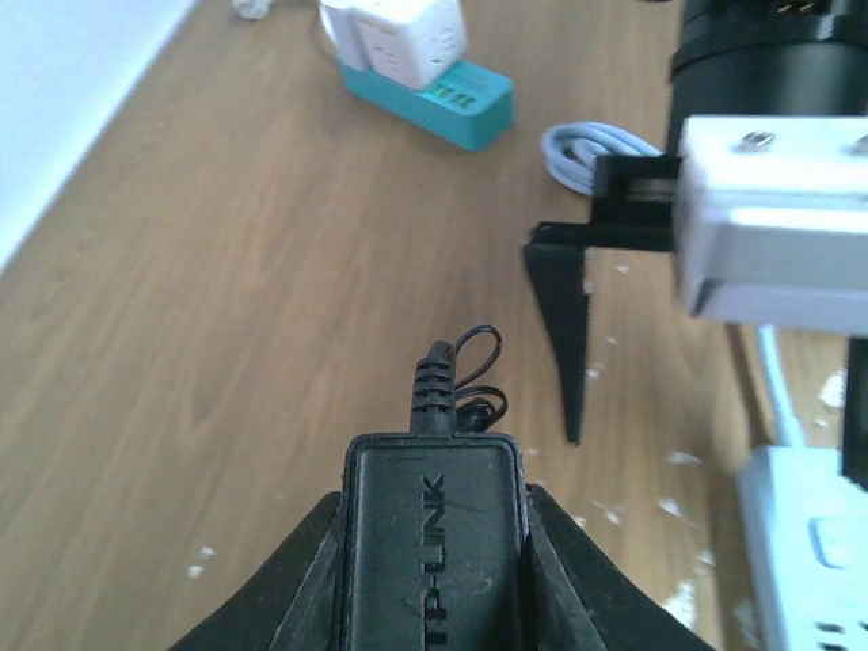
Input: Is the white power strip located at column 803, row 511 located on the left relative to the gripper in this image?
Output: No
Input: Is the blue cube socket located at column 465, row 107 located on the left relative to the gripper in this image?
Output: No
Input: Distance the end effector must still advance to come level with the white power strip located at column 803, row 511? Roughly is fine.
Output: Roughly 9 cm
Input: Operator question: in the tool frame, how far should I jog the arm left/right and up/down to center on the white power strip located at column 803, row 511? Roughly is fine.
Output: Right by 15 cm, down by 8 cm
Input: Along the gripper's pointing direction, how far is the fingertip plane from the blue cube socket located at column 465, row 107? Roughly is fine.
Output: Roughly 33 cm
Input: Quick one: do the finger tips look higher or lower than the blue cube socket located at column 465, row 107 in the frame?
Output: Lower
